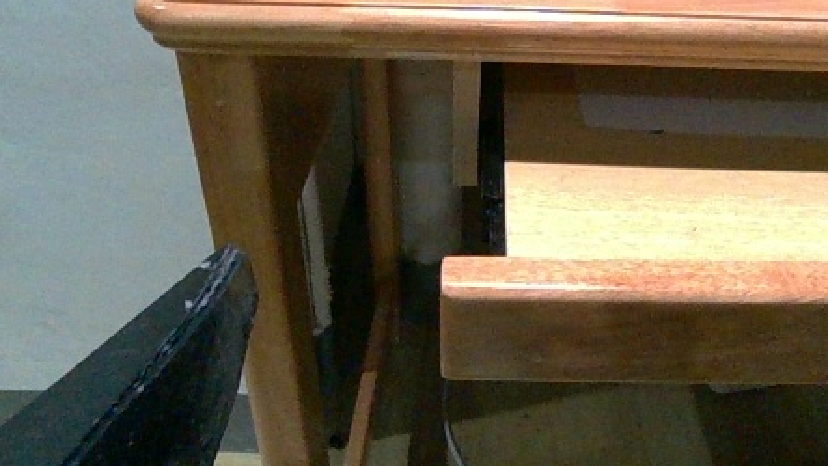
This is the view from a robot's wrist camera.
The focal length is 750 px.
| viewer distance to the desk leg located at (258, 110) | 0.374 m |
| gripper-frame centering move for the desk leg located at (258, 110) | left 0.127 m, down 0.112 m |
